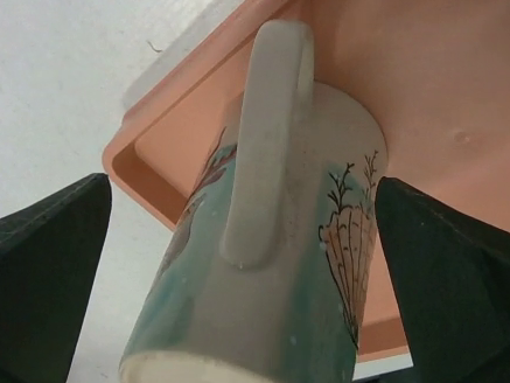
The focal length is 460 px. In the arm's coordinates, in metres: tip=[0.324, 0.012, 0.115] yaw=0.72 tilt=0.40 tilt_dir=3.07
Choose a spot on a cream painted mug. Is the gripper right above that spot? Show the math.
Cream painted mug: pixel (250, 318)
Going straight down, the gripper lands at: (242, 182)
Offset right in the picture ≈ 0.012 m
Offset up in the picture ≈ -0.023 m
Picture right, in the arm's axes = (cos(yaw), sin(yaw)) = (cos(0.72), sin(0.72)) = (0.752, 0.659)
Picture up, in the arm's axes = (-sin(yaw), cos(yaw)) = (-0.659, 0.752)
Move = offset right * picture right + offset up * picture up = 0.012 * (0.752, 0.659) + (-0.023) * (-0.659, 0.752) = (0.024, -0.009) m
Target = tip + move = (0.324, 0.012) + (0.024, -0.009) = (0.348, 0.003) m
Distance to move = sqrt(0.024^2 + (-0.009)^2) = 0.026 m
Lined up (within 0.02 m)? 0.026 >= 0.02, so no
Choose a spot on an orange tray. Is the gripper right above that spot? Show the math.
Orange tray: pixel (439, 9)
Going straight down, the gripper lands at: (242, 182)
Offset right in the picture ≈ 0.057 m
Offset up in the picture ≈ 0.032 m
Picture right, in the arm's axes = (cos(yaw), sin(yaw)) = (cos(0.72), sin(0.72)) = (0.752, 0.659)
Picture up, in the arm's axes = (-sin(yaw), cos(yaw)) = (-0.659, 0.752)
Move = offset right * picture right + offset up * picture up = 0.057 * (0.752, 0.659) + 0.032 * (-0.659, 0.752) = (0.022, 0.062) m
Target = tip + move = (0.324, 0.012) + (0.022, 0.062) = (0.346, 0.074) m
Distance to move = sqrt(0.022^2 + 0.062^2) = 0.066 m
Lined up (within 0.02 m)? 0.066 >= 0.02, so no
